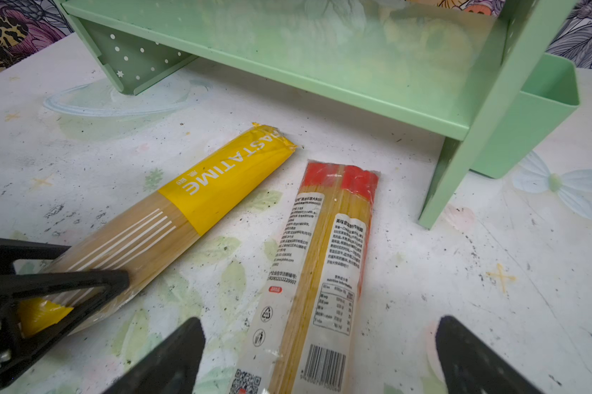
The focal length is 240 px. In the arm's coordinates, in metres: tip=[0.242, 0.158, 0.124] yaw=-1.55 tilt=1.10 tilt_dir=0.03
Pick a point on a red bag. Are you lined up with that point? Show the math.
Red bag: at (325, 256)
Spot straight below the gripper: (320, 352)
Error right in the picture ≈ 0.004 m
Error up in the picture ≈ 0.066 m
Picture right, in the arm's axes = (cos(yaw), sin(yaw)) = (cos(-1.55), sin(-1.55)) = (0.021, -1.000)
Picture up, in the arm's axes = (-sin(yaw), cos(yaw)) = (1.000, 0.021)
Move = error right * picture right + error up * picture up = 0.004 * (0.021, -1.000) + 0.066 * (1.000, 0.021) = (0.066, -0.003) m
Target = tip + move = (0.242, 0.158) + (0.066, -0.003) = (0.308, 0.155) m
Length of the move = sqrt(0.066^2 + (-0.003)^2) = 0.066 m
Lined up (within 0.02 m)? 0.066 >= 0.02, so no
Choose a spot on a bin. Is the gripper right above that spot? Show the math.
Bin: at (531, 127)
Spot straight below the gripper: (320, 352)
Error right in the picture ≈ 0.202 m
Error up in the picture ≈ 0.163 m
Picture right, in the arm's axes = (cos(yaw), sin(yaw)) = (cos(-1.55), sin(-1.55)) = (0.021, -1.000)
Picture up, in the arm's axes = (-sin(yaw), cos(yaw)) = (1.000, 0.021)
Move = error right * picture right + error up * picture up = 0.202 * (0.021, -1.000) + 0.163 * (1.000, 0.021) = (0.167, -0.199) m
Target = tip + move = (0.242, 0.158) + (0.167, -0.199) = (0.409, -0.041) m
Length of the move = sqrt(0.167^2 + (-0.199)^2) = 0.260 m
Lined up (within 0.02 m)? 0.260 >= 0.02, so no
